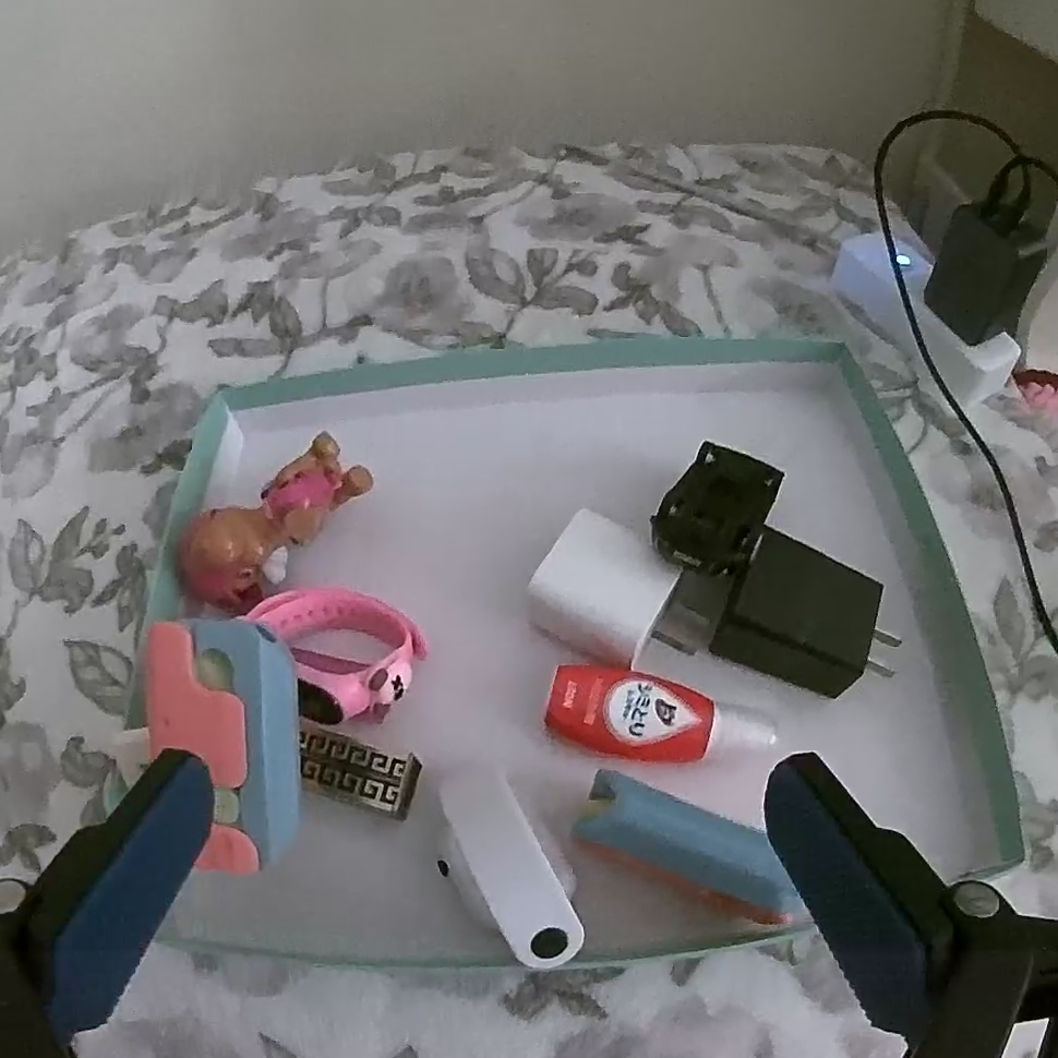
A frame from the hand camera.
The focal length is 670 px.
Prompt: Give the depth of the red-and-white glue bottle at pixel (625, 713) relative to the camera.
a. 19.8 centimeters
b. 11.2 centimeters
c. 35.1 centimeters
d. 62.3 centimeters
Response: a

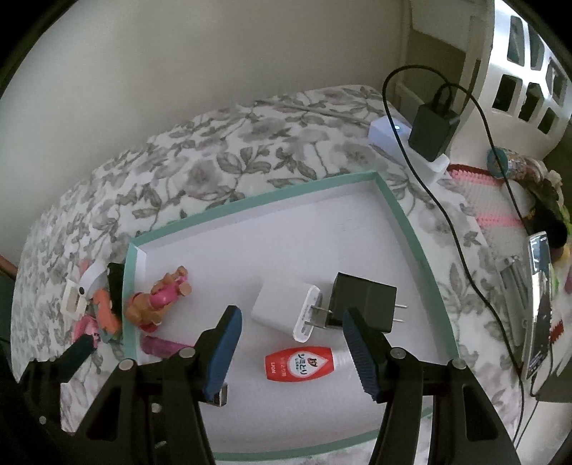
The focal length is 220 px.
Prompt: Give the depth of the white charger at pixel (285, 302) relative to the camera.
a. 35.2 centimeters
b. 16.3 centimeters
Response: b

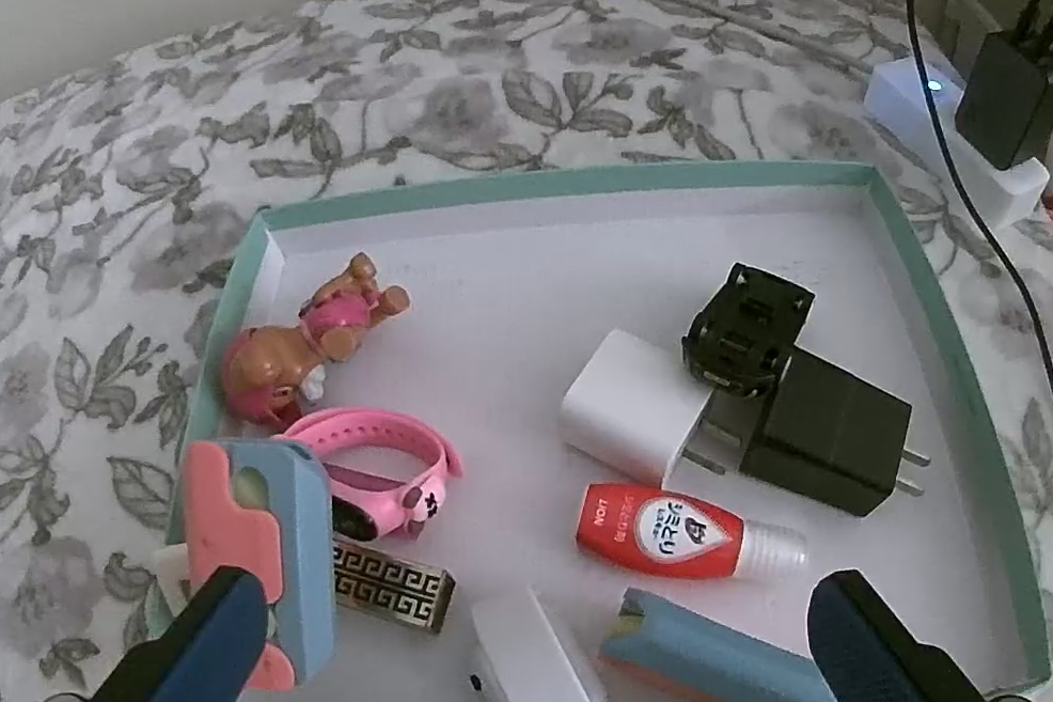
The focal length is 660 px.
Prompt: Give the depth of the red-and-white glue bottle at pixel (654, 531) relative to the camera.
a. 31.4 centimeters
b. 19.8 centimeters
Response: b

